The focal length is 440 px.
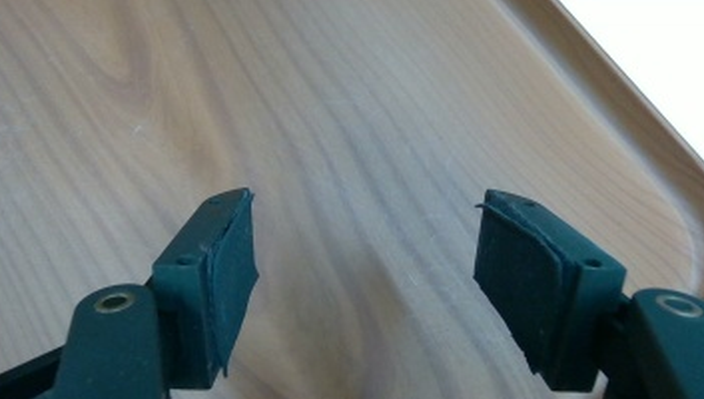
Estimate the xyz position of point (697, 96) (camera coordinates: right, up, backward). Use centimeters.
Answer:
(13.6, 4.1, -17.9)

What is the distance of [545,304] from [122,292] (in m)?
0.074

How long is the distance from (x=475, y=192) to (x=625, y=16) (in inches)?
4.18

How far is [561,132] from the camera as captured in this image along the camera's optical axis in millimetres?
160

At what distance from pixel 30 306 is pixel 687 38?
259mm

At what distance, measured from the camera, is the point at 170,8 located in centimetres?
14.9

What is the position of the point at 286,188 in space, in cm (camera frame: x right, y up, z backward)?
(-2.2, 0.4, -14.0)

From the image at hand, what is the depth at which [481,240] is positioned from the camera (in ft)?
0.352

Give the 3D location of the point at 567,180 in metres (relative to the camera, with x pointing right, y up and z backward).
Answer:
(0.075, 0.007, -0.155)

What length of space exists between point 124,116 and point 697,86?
0.217 meters

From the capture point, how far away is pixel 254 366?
0.125 metres

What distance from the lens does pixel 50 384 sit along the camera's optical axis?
62 millimetres

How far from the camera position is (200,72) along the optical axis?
0.476ft

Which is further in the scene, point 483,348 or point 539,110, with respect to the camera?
point 539,110

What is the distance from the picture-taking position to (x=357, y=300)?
0.134 metres

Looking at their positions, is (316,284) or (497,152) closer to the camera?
(316,284)

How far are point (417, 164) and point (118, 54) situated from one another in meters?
0.108

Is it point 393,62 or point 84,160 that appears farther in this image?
point 393,62

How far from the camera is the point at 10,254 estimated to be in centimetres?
12.1

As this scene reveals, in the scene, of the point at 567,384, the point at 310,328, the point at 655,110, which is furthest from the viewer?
the point at 655,110

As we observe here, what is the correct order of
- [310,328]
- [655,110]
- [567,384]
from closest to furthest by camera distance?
1. [567,384]
2. [310,328]
3. [655,110]

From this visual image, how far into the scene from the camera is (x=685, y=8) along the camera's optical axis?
0.190 metres

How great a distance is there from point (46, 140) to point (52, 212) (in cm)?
2.4
